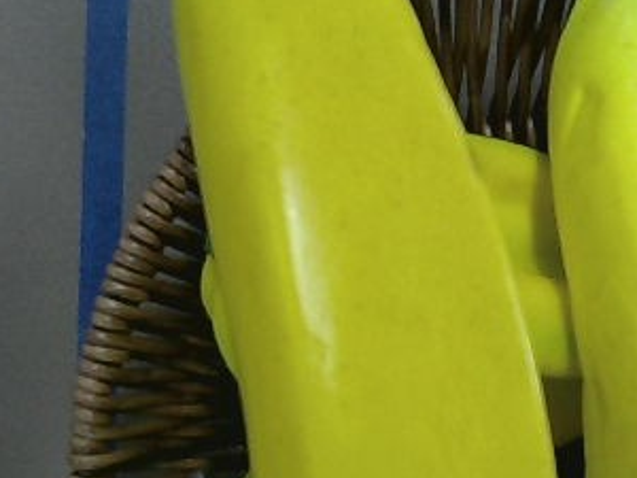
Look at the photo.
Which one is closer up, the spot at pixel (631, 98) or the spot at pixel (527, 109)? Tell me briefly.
I'd say the spot at pixel (631, 98).

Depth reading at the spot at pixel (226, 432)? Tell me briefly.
That's 22.9 centimetres.

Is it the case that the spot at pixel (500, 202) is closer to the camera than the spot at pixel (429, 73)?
No.

